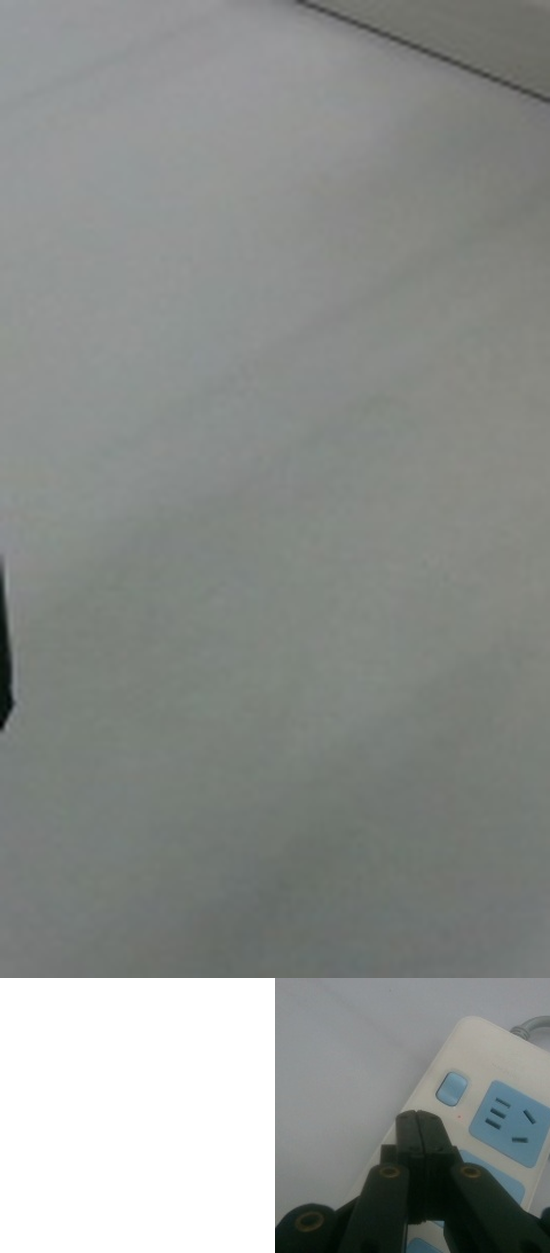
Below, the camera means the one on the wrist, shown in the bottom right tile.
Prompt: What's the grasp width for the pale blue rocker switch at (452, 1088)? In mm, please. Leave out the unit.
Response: 11

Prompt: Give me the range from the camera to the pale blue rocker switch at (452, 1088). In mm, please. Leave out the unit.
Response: 124

